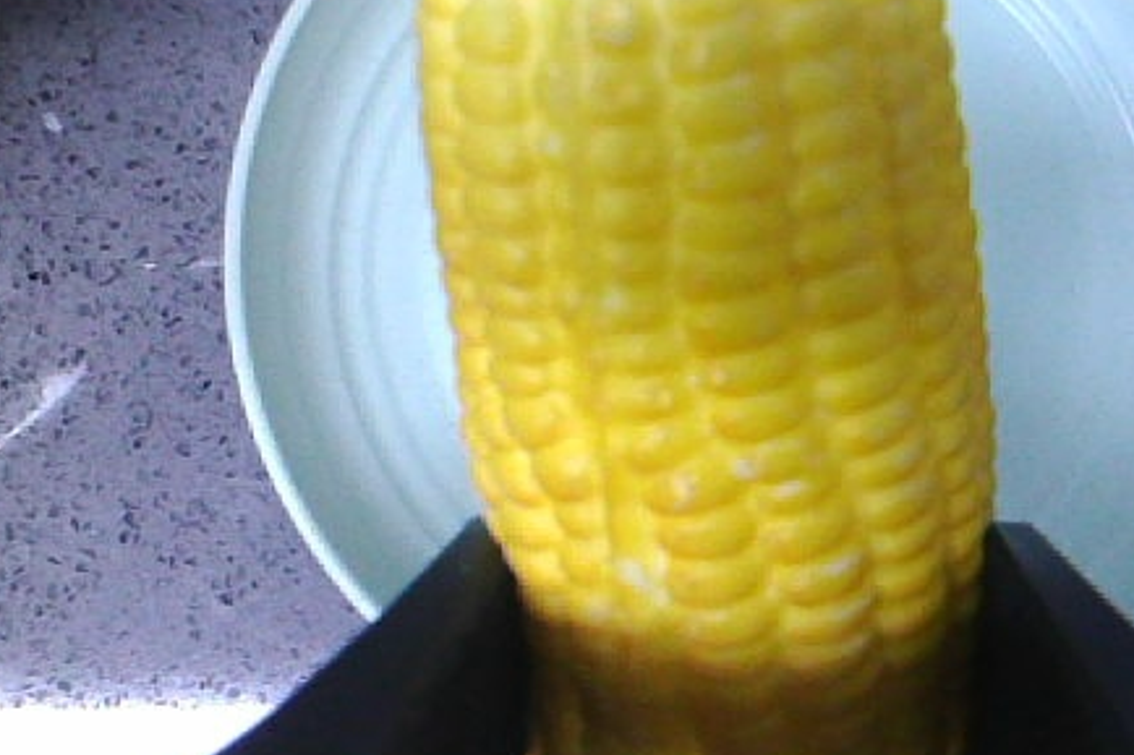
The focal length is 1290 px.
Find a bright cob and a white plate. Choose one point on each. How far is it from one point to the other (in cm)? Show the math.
Bright cob: pixel (709, 244), depth: about 8.9 cm
White plate: pixel (1119, 171), depth: about 26.8 cm
Gap in the image plane: about 8.0 cm
Depth gap = 26.8 - 8.9 = 17.9 cm
Distance = sqrt(gap in the image plane^2 + depth gap^2) = sqrt(8.0^2 + 17.9^2) = 19.6 cm
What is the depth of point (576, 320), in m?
0.09
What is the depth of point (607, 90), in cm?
8.6
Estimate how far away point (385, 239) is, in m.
0.25
